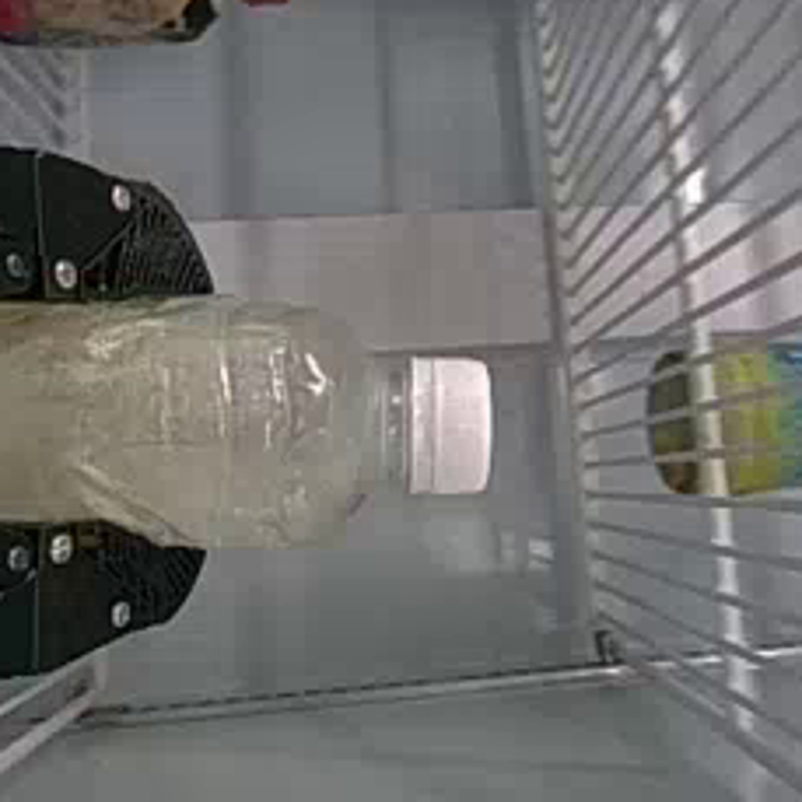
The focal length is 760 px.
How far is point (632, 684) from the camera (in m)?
0.391
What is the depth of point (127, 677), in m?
0.432
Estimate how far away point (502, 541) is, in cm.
46.7
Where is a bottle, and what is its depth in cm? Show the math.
Position in the image: (201, 418)
Endpoints: (155, 302), (155, 541)
Apparent span = 541 - 302 = 239 px
Real span ≈ 4.6 cm
Distance = focal length · real span / apparent span = 760 · 4.6 / 239 = 14.6 cm
